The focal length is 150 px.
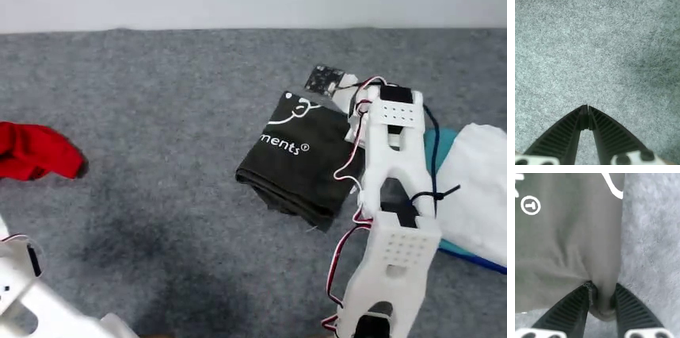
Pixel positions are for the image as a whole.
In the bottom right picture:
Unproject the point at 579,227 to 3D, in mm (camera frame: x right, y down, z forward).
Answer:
(-14, -23, 126)

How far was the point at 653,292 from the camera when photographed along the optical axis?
18.7 centimetres

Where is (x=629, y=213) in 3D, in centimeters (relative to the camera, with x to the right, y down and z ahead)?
(3.2, -4.1, 14.9)

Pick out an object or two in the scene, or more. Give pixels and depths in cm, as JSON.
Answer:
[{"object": "dark shirt", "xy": [562, 241], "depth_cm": 12.7}]

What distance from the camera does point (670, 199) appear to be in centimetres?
15.6

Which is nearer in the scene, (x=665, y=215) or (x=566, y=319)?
(x=566, y=319)

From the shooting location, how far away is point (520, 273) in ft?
0.420

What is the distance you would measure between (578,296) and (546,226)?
0.194 ft

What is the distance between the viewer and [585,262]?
13.2 centimetres

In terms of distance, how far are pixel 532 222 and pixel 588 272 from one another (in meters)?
0.058

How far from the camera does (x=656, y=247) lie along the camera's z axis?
0.169 m

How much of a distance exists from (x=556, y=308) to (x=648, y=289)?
0.406 feet

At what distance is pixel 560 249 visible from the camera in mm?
127

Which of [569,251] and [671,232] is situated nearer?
[569,251]

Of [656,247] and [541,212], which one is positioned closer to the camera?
[541,212]

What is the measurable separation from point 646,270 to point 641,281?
0.013 m

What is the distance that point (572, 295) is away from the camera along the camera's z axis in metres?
0.108

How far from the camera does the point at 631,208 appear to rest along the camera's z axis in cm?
14.9
